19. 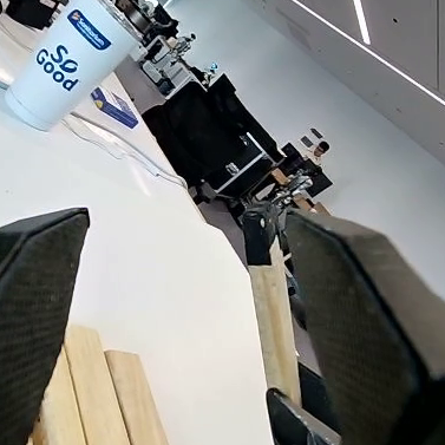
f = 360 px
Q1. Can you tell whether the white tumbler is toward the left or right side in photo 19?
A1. left

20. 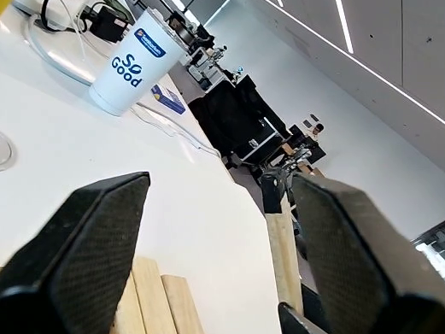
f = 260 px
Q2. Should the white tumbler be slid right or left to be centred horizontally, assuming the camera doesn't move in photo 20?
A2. right

